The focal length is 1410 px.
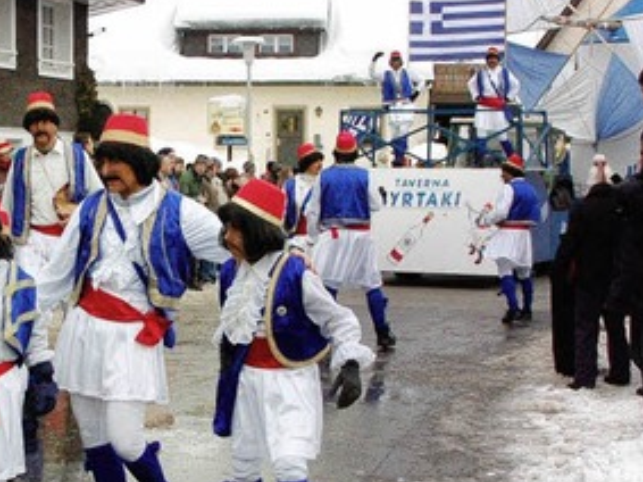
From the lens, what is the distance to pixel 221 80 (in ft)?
154

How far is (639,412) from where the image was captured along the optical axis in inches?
408

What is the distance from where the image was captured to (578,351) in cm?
1173

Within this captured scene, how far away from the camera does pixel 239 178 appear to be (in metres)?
25.1

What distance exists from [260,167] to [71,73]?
22.4m

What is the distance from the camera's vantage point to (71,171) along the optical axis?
10.3 metres

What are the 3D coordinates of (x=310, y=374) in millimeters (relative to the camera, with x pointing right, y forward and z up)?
(-52, 6473, -609)

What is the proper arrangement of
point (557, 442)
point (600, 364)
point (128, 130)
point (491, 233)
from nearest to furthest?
point (128, 130) < point (557, 442) < point (600, 364) < point (491, 233)

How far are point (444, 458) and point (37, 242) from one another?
342 centimetres

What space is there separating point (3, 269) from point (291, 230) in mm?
8683

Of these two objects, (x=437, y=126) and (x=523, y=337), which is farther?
(x=437, y=126)

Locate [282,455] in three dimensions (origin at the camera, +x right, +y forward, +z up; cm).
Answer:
(-17, 618, -94)

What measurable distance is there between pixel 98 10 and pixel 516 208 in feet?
42.7

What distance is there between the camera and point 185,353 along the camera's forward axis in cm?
1381

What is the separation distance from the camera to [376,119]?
23.3 meters

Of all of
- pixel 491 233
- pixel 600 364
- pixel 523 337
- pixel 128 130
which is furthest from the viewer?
pixel 491 233

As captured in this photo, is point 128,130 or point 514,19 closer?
point 128,130

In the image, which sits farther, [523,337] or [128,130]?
[523,337]

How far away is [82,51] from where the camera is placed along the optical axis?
26299 mm

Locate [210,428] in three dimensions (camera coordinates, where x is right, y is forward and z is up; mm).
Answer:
(-788, 9966, -1330)

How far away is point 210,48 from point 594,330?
128 feet

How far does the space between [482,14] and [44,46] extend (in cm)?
1574

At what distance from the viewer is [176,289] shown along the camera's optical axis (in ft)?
21.6
